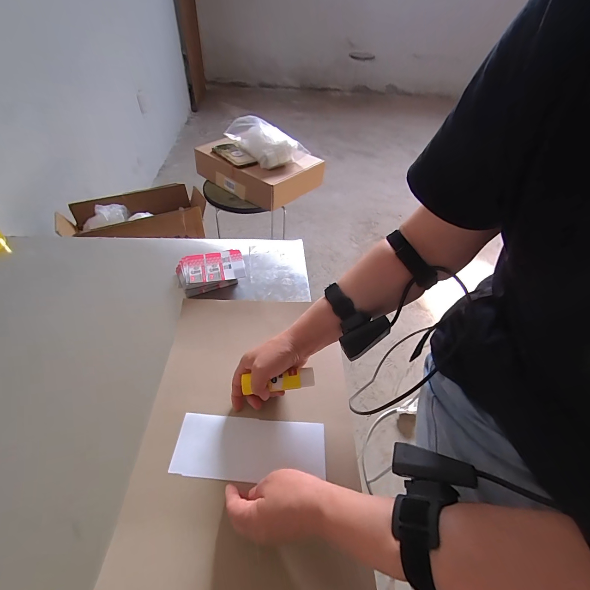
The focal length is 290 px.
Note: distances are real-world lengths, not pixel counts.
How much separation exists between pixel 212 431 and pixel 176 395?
8.4 centimetres

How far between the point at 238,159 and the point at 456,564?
0.96m

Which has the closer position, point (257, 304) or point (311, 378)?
point (311, 378)

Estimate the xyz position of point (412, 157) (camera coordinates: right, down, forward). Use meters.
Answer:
(1.005, -1.175, 2.484)

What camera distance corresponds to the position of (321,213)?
67.10 inches

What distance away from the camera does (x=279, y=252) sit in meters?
0.71

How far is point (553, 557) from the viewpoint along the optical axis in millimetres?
186

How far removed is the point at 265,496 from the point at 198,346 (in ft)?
0.97

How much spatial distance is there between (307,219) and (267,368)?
1.35 m

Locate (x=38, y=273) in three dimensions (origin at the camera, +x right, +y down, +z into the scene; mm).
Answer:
(-529, -44, 598)

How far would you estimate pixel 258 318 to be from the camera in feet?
1.84

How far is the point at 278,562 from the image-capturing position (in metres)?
0.36

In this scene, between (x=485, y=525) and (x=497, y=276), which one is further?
(x=497, y=276)

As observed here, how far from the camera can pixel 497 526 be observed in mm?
212

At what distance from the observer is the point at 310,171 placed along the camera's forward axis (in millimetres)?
921

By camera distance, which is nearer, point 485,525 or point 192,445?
point 485,525

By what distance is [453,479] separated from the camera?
0.26 metres

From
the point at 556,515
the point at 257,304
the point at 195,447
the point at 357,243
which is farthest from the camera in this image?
the point at 357,243

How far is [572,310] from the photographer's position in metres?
0.29

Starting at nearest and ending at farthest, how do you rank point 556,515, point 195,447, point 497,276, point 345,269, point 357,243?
1. point 556,515
2. point 497,276
3. point 195,447
4. point 345,269
5. point 357,243

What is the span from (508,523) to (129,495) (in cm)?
39.5

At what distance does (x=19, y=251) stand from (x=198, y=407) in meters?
0.55

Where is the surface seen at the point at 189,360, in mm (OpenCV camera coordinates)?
(-182, 114, 503)
